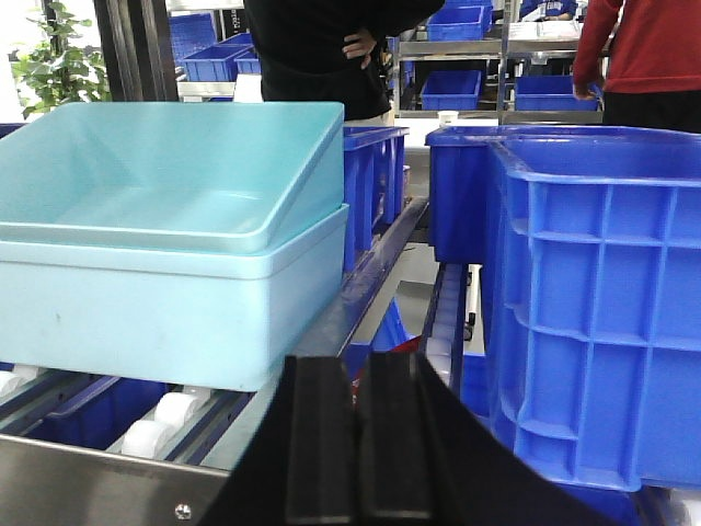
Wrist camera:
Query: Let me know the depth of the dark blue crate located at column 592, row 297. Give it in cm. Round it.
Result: 28 centimeters
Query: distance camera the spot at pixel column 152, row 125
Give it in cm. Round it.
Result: 59 centimeters
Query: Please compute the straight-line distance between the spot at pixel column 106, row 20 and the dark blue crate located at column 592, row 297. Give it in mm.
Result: 898 millimeters
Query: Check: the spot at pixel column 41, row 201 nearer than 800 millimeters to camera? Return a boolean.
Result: true
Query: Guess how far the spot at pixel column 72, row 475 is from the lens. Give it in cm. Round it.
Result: 30 centimeters
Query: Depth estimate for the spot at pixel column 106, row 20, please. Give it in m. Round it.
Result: 0.89 meters
